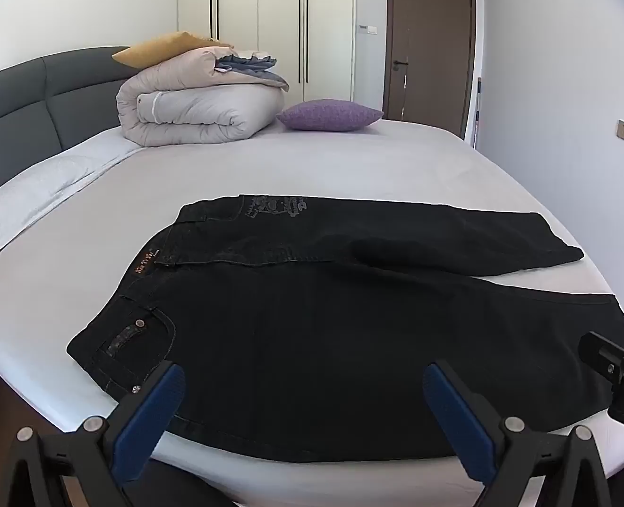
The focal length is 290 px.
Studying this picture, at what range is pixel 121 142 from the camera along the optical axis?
3.747 feet

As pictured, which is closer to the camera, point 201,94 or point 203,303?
point 203,303

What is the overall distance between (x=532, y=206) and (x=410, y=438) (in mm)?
742

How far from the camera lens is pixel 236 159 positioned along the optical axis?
863 millimetres

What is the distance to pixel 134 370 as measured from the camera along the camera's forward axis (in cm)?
21.8

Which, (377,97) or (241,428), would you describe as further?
(377,97)

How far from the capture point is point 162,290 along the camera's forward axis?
1.048 feet

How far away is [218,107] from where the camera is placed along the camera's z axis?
1.020 meters

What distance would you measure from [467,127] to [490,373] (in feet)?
12.142

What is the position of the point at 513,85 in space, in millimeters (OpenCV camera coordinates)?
(1894, -1629, 1902)

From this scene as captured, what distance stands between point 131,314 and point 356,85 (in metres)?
3.377

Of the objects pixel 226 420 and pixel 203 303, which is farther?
pixel 203 303

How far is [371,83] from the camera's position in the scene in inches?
114.75

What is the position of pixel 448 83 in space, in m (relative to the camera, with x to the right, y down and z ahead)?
(1.615, -2.044, 2.756)

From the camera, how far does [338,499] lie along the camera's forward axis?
0.516ft

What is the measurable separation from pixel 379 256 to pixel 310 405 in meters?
0.211

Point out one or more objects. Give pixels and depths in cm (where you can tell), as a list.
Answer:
- folded duvet [198,105]: 101.9 cm
- white pillow [29,204]
- purple cushion [329,115]: 116.6 cm
- yellow pillow [160,47]: 89.3 cm
- white bed [349,162]: 82.3 cm

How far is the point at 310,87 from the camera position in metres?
2.494
